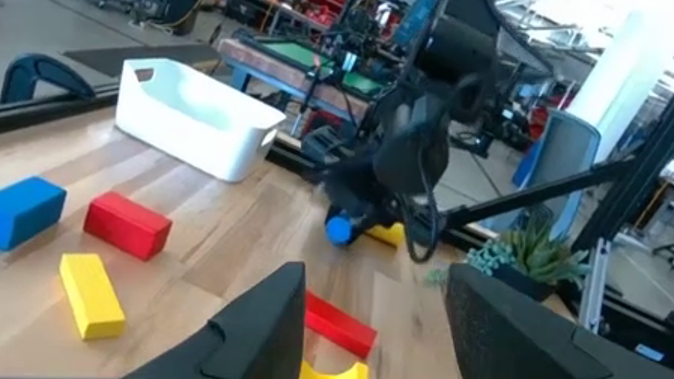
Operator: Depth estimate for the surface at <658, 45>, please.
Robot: around 353.4 centimeters
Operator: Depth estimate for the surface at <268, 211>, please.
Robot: around 59.6 centimeters
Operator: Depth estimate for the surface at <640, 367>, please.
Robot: around 6.3 centimeters
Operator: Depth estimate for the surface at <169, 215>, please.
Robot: around 48.4 centimeters
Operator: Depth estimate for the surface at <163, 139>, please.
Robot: around 61.2 centimeters
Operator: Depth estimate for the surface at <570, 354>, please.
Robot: around 6.6 centimeters
